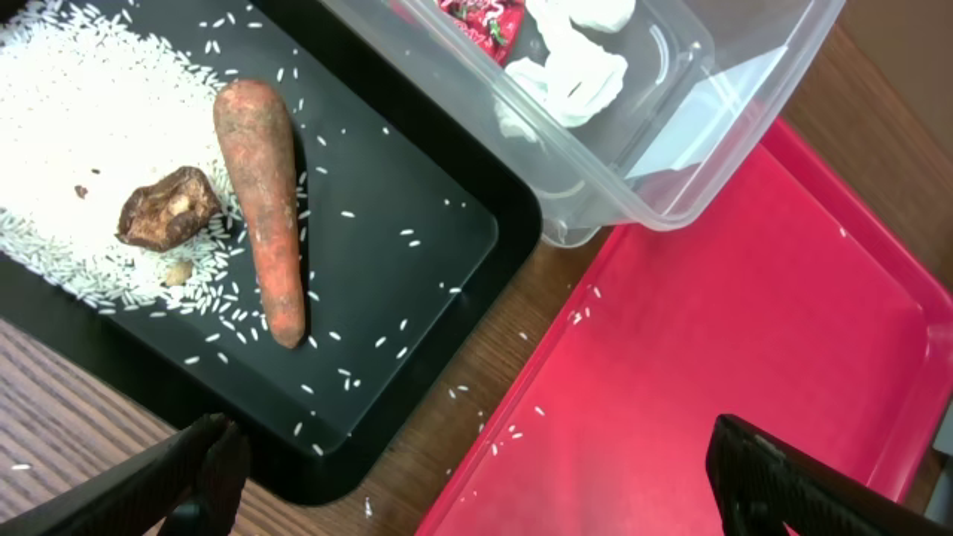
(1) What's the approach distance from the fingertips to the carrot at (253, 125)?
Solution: 6.0 inches.
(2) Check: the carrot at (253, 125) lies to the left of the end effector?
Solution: Yes.
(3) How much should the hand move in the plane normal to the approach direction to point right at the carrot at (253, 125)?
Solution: 4.0 inches left / 1.4 inches up.
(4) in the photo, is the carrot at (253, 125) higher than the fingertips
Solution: Yes.
